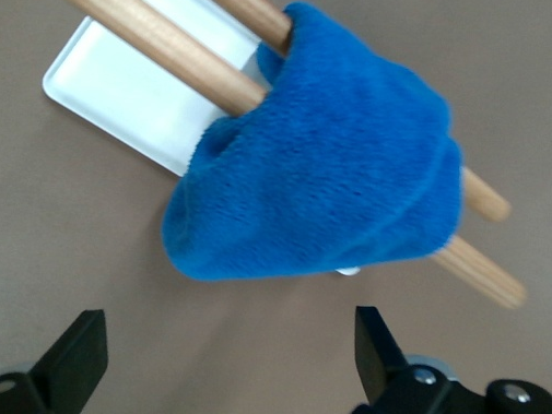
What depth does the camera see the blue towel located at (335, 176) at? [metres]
0.139
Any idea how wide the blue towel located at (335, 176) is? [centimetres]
9.8
